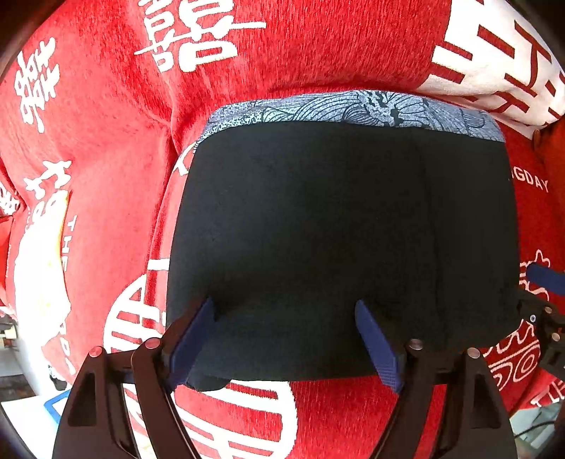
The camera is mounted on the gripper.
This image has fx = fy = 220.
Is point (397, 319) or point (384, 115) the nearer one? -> Point (397, 319) is nearer the lens.
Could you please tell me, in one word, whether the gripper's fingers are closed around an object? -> No
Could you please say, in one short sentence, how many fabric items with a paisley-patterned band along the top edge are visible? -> There is one fabric item with a paisley-patterned band.
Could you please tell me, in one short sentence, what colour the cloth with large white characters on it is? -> The cloth with large white characters is red.
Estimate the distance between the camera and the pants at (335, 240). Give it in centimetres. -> I'd estimate 11.8 cm.
